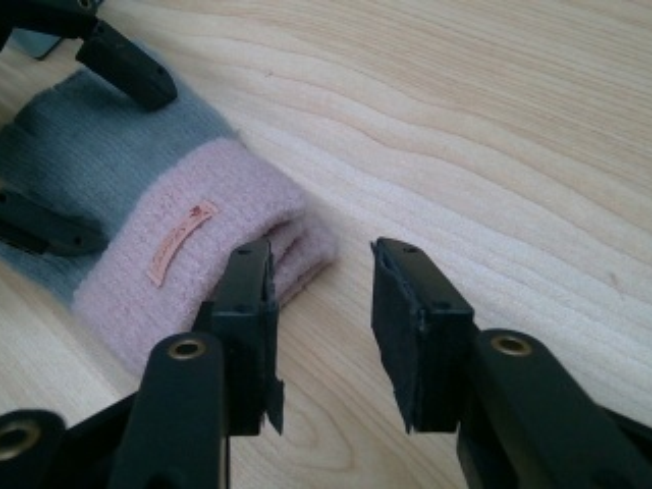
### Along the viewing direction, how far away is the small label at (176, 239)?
5.6 inches

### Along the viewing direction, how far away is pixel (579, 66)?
7.8 inches

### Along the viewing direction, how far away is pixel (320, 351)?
6.2 inches

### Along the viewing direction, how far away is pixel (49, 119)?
7.8 inches

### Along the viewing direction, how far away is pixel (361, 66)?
8.3 inches

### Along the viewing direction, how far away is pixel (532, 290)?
6.4 inches

